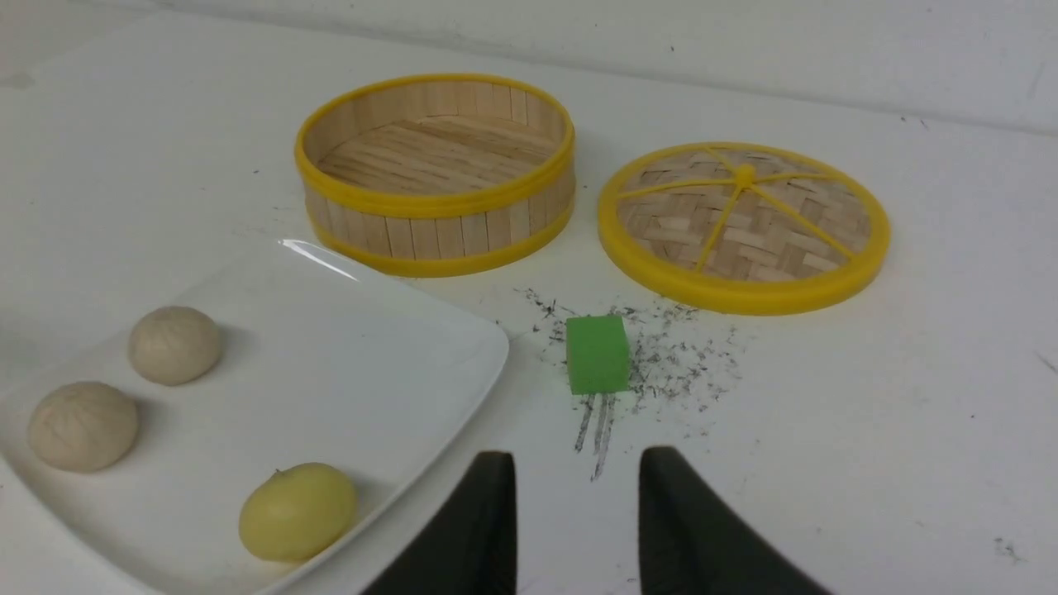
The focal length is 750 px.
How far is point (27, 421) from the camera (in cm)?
44.2
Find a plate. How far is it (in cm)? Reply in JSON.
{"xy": [350, 381], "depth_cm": 46.5}
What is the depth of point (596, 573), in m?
0.37
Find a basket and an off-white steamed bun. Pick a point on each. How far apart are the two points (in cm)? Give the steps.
Basket: at (435, 151), depth ≈ 64.6 cm
Off-white steamed bun: at (174, 340), depth ≈ 45.3 cm
Offset in the image plane ≈ 20.1 cm
Depth offset = 64.6 - 45.3 = 19.3 cm
Total distance = √(offset in the image plane² + depth offset²) = √(20.1² + 19.3²) = 27.9 cm
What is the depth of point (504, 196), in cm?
53.0
